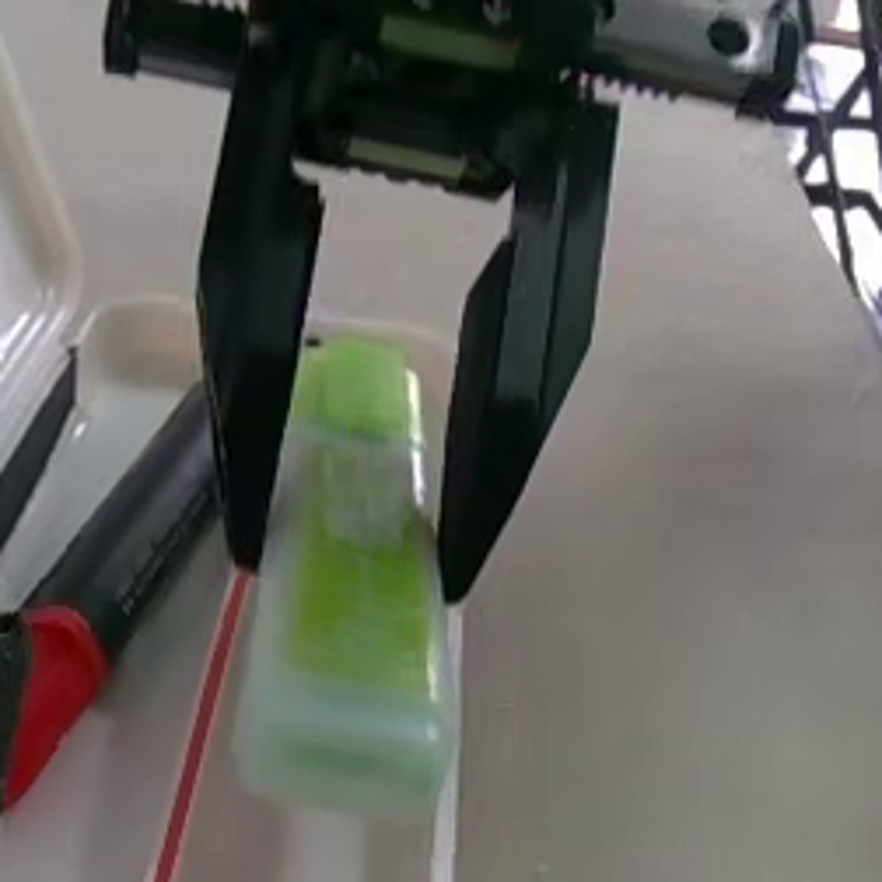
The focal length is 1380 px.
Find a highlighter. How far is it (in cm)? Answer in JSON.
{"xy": [348, 600], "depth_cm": 19.8}
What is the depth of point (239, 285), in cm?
19.5
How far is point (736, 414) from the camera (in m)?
0.334
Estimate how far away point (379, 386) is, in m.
0.254
